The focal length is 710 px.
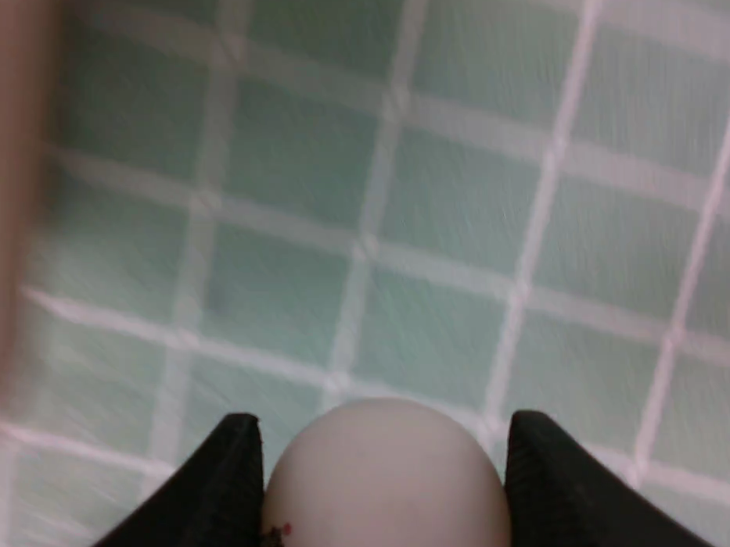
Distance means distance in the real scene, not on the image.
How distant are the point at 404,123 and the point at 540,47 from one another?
0.127 ft

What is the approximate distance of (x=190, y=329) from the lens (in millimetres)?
194

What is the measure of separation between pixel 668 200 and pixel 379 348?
3.44 inches

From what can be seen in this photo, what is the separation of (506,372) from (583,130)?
6.9 centimetres

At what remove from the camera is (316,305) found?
194 mm

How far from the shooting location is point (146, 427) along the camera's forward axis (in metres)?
0.20

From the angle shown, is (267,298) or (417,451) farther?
(267,298)

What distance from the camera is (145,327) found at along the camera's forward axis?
19.4 centimetres

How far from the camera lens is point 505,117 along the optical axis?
18.5 centimetres

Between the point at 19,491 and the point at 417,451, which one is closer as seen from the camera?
the point at 417,451

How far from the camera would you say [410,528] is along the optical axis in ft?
0.34

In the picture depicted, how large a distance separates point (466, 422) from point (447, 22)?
0.356ft

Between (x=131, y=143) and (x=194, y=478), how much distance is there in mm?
114

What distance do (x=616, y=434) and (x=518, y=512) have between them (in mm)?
109

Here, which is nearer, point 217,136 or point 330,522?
point 330,522

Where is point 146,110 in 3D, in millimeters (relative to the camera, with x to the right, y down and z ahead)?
(-55, -41, 181)

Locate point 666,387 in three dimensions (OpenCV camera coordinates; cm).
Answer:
(8.6, 3.3, 20.3)

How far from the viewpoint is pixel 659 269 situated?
0.642 feet

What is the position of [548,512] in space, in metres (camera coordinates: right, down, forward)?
(0.024, 0.032, 0.094)

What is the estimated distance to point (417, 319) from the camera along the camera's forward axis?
196mm

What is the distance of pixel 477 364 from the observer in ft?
0.65
